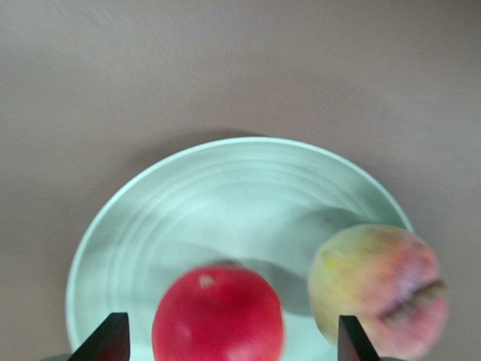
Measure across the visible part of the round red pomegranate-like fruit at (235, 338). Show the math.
Actual size: about 6.8 cm
Opposite edges: (151, 338), (284, 338)
Size in the image = 284 - 151 = 133 px
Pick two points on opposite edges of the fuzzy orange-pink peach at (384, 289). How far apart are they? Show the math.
Actual size: about 7.7 cm
Opposite edges: (310, 272), (447, 305)
Size in the image = sqrt((447 - 310)^2 + (305 - 272)^2) = 141 px
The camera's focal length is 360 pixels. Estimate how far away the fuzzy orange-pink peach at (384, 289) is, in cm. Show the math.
Distance = focal length * actual size / size in the image = 360 * 7.7 / 141 = 19.7 cm
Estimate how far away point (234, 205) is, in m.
0.229
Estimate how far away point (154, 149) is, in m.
0.221
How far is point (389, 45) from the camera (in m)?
0.221
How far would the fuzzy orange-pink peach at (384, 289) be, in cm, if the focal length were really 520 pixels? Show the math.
Distance = focal length * actual size / size in the image = 520 * 7.7 / 141 = 28.4 cm
